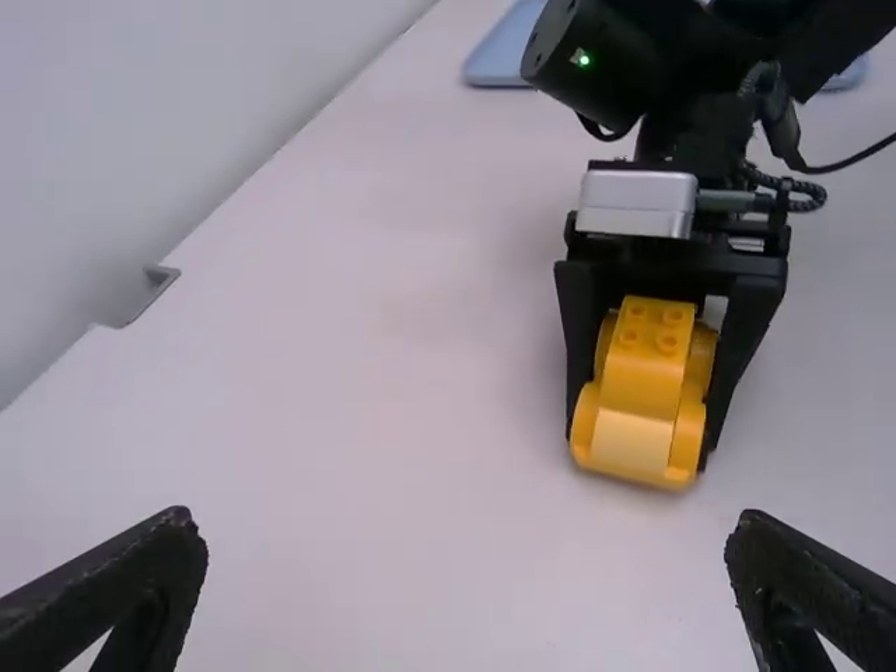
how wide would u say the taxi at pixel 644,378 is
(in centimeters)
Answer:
It measures about 5.2 centimeters.
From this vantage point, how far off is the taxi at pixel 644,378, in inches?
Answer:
That's 9.2 inches.
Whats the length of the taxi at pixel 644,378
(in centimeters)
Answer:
That's around 8.4 centimeters.
